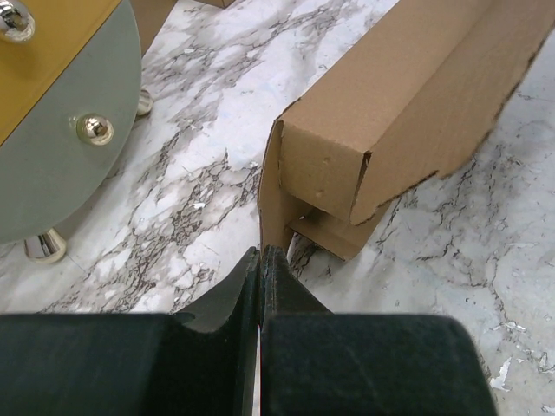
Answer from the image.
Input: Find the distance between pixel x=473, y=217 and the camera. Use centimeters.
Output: 23.5 cm
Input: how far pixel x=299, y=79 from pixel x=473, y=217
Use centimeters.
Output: 19.9 cm
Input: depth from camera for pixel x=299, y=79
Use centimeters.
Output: 32.7 cm
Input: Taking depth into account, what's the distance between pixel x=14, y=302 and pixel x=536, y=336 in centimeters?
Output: 34.2 cm
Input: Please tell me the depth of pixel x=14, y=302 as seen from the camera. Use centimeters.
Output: 24.1 cm
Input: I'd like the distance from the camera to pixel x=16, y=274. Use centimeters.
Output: 25.3 cm
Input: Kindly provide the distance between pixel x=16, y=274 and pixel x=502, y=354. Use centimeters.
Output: 33.3 cm
